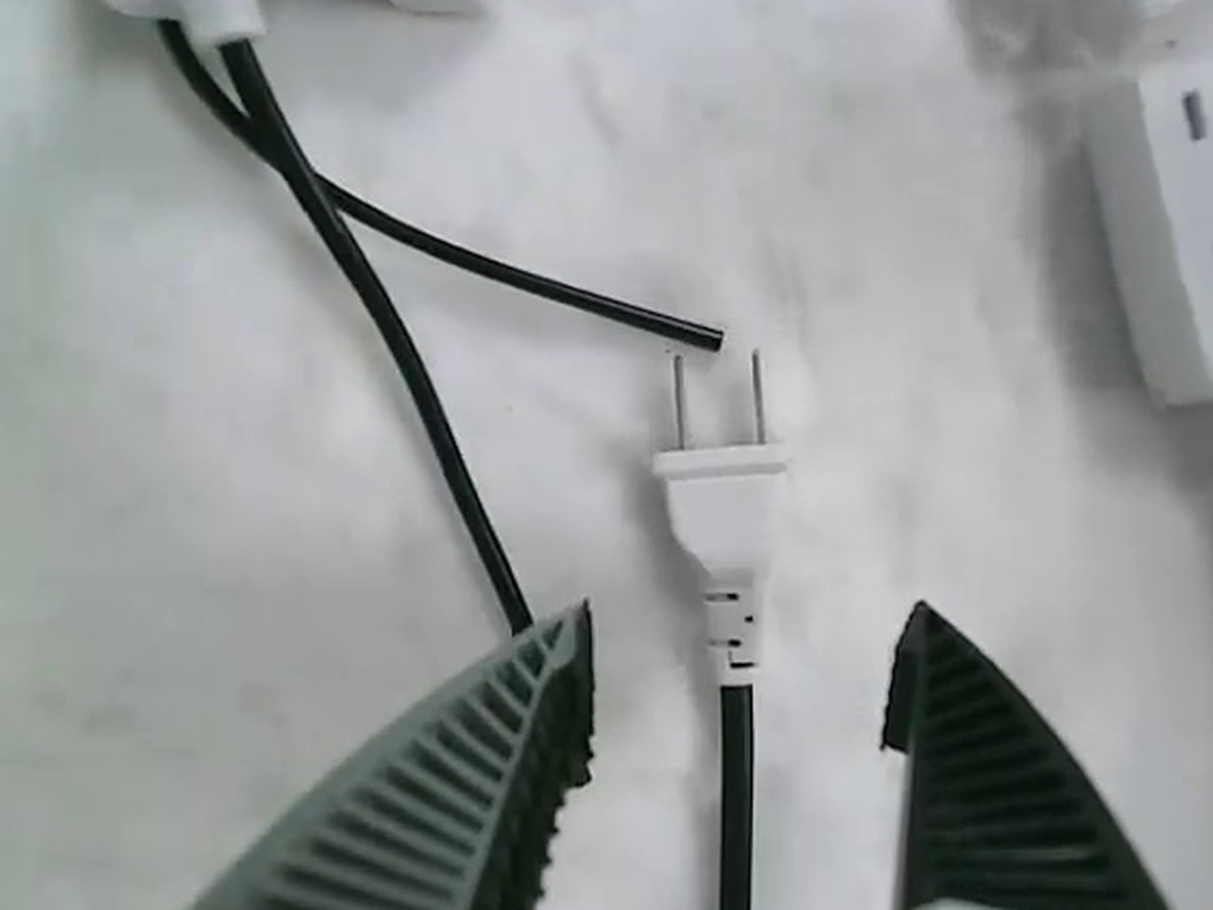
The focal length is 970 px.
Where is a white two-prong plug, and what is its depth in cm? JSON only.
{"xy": [723, 489], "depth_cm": 15.4}
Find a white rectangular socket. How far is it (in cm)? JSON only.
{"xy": [1211, 149], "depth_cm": 14.2}
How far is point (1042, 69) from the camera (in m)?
0.15
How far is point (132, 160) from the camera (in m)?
0.16
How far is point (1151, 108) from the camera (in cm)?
14.3
